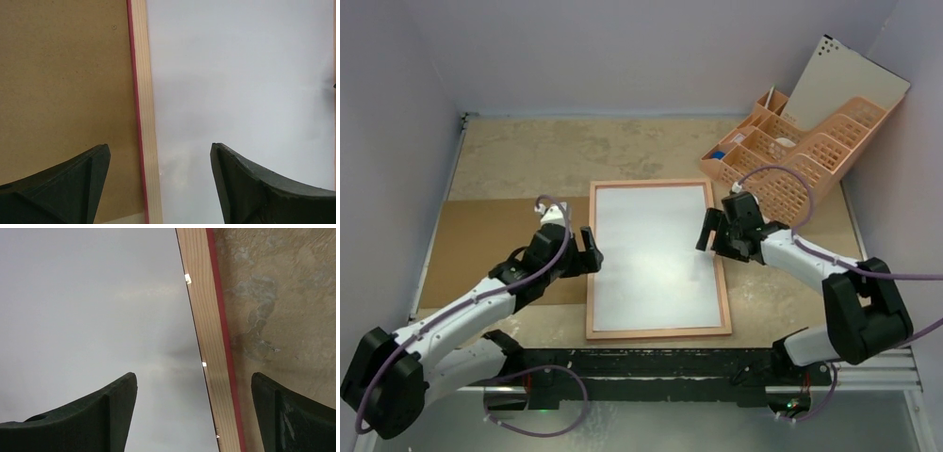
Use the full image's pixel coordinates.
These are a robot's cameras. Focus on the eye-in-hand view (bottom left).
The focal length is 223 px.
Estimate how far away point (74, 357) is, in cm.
20.8
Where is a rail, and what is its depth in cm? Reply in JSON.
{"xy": [207, 330], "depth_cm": 14.4}
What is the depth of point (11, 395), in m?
0.258
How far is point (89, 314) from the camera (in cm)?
18.5
